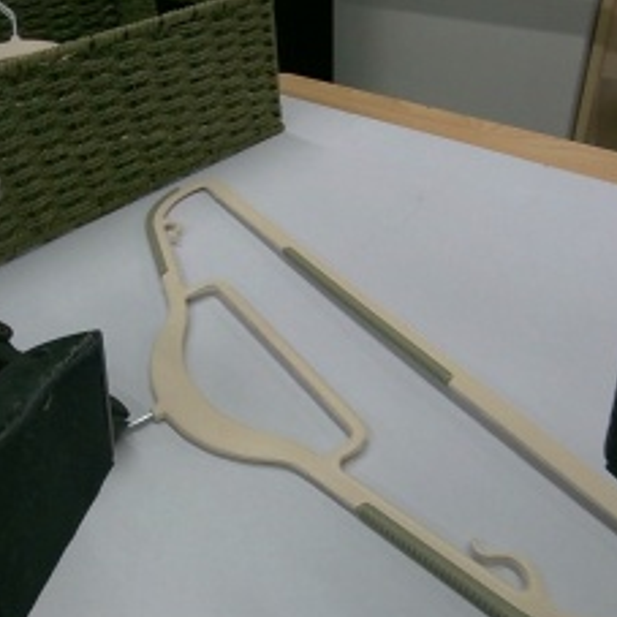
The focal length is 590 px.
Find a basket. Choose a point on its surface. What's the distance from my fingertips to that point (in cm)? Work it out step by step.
Where the fingertips would meet: at (352, 354), depth ≈ 11.2 cm
Basket: at (88, 120), depth ≈ 41.0 cm
Forward = object depth - fingertip depth = 41.0 - 11.2 = 29.8 cm
Right of the fingertips ≈ -16.0 cm
Down from the fingertips ≈ -14.5 cm
Total distance = √(forward² + right² + down²) = √(29.8² + (-16.0)² + (-14.5)²) = 36.8 cm
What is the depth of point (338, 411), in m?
0.28
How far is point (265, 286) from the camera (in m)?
0.36
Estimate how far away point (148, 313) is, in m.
0.35
